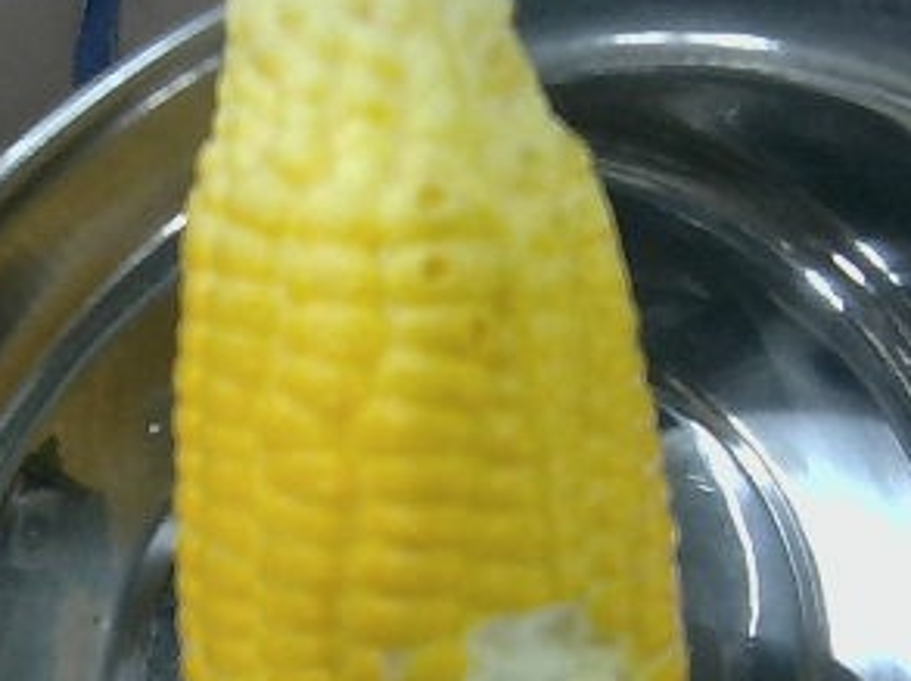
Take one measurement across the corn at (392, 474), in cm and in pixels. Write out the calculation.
Real span ≈ 4.3 cm
Edges: (178, 493), (659, 451)
Span in pixels = sqrt((659 - 178)^2 + (493 - 451)^2) = 483 px
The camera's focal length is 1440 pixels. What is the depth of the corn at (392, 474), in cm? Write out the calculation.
Depth = focal length * real span / span in pixels = 1440 * 4.3 / 483 = 12.8 cm
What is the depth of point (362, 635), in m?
0.12
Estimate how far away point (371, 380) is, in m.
0.12
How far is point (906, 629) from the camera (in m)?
0.26
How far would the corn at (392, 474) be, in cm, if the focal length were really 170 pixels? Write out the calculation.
Depth = focal length * real span / span in pixels = 170 * 4.3 / 483 = 1.5 cm
